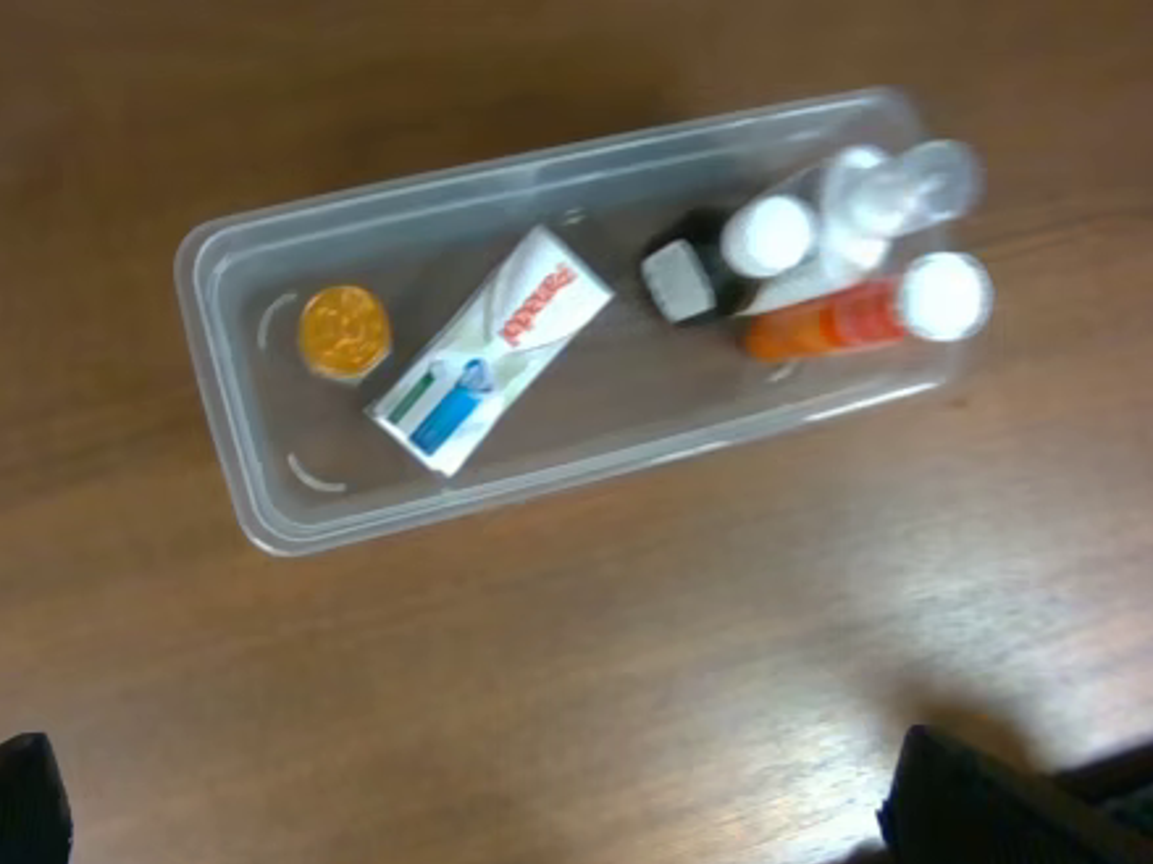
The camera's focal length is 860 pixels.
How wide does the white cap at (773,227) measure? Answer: approx. 3.9cm
